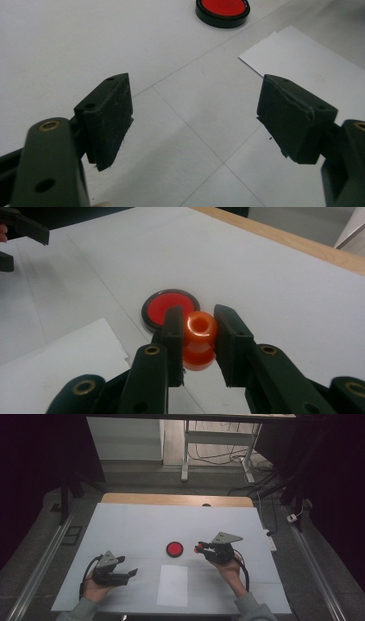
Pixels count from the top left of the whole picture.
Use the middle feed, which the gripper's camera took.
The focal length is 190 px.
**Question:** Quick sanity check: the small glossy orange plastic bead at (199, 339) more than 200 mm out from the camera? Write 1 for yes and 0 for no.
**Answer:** 0

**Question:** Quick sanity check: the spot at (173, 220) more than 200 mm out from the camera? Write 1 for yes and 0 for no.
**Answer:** 1

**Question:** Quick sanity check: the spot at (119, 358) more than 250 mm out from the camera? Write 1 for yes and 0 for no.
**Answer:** 0

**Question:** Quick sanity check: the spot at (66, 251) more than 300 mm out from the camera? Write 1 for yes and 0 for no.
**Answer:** 1

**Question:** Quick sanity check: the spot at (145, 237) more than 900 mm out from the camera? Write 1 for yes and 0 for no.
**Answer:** 0

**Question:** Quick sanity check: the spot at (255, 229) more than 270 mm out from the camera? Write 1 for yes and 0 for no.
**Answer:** 1

